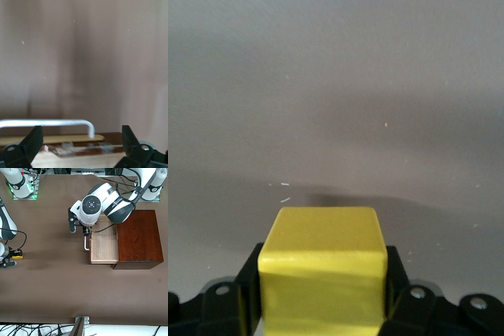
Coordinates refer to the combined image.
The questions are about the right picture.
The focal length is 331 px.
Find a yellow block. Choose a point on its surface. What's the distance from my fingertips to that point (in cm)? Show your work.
Where the fingertips would meet: at (329, 262), depth ≈ 16.4 cm
Yellow block: at (323, 253), depth ≈ 13.2 cm
Ahead = object depth − fingertip depth = 13.2 − 16.4 = -3.2 cm
Right of the fingertips ≈ 0.0 cm
Down from the fingertips ≈ -1.5 cm
Straight-line distance = √(ahead² + right² + down²) = √((-3.2)² + 0.0² + (-1.5)²) = 3.5 cm
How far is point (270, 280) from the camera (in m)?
0.130
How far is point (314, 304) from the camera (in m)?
0.133
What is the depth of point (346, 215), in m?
0.165
